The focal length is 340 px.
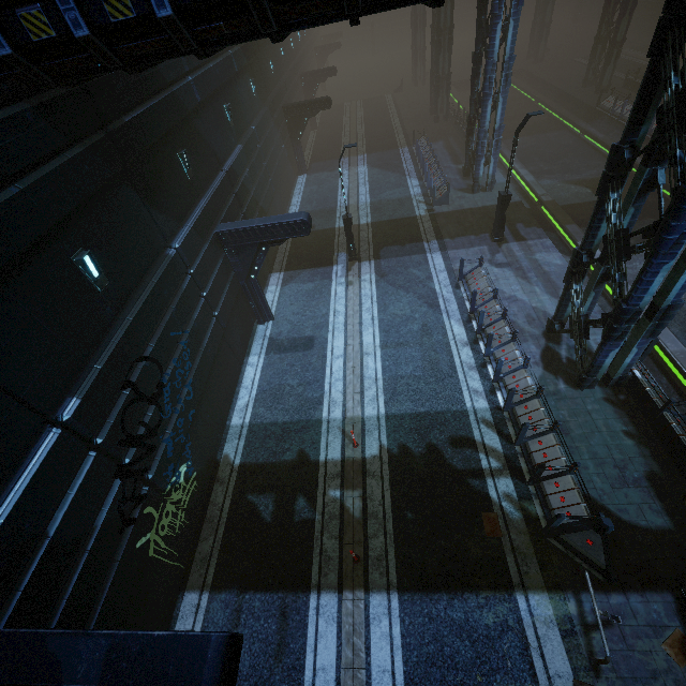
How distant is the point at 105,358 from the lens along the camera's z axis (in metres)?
7.46

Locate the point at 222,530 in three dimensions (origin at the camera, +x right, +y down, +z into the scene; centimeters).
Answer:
(-362, 562, 1030)

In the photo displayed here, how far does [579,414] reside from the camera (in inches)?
430

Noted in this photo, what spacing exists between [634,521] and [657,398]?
3.70 meters

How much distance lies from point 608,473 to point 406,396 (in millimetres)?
6105

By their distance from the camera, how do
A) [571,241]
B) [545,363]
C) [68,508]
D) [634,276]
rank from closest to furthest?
[68,508], [545,363], [634,276], [571,241]

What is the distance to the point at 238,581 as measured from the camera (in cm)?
932

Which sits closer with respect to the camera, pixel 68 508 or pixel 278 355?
pixel 68 508

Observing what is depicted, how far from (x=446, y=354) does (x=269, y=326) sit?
815cm

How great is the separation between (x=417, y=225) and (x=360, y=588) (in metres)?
18.0

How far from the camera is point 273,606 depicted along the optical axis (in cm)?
882

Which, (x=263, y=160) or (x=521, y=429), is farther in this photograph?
(x=263, y=160)

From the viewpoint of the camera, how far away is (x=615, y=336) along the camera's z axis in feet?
31.2

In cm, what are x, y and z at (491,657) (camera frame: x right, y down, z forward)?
(326, 692, 754)

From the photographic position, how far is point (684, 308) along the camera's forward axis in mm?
14406

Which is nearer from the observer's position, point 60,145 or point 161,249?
point 60,145

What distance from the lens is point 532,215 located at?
18984 mm

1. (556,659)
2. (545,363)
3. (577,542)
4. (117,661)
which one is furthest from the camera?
(545,363)

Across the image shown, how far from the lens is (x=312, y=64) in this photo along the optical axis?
42656 mm

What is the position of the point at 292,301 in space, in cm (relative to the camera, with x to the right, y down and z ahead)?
(-257, -208, 1728)

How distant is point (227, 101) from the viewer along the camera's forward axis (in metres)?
15.9

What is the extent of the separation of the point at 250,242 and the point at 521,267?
12.4 meters

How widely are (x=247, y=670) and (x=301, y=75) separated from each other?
139ft
